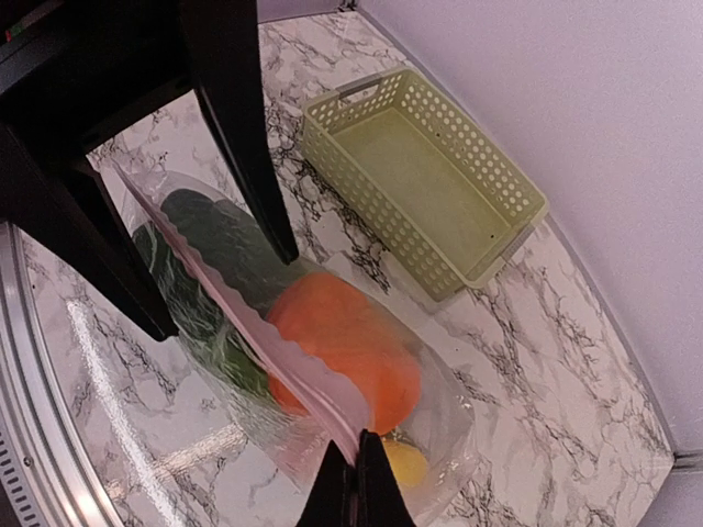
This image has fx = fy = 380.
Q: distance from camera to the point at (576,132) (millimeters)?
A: Looking through the camera, the point at (576,132) is about 483 millimeters away.
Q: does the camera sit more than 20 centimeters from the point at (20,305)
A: yes
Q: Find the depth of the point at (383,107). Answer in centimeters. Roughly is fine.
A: The z-distance from the camera to the point at (383,107) is 55 centimeters.
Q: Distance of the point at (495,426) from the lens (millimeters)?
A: The range from the camera to the point at (495,426) is 402 millimeters.
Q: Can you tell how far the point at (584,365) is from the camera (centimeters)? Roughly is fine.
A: The depth of the point at (584,365) is 47 centimeters.
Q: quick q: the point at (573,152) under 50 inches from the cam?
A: yes
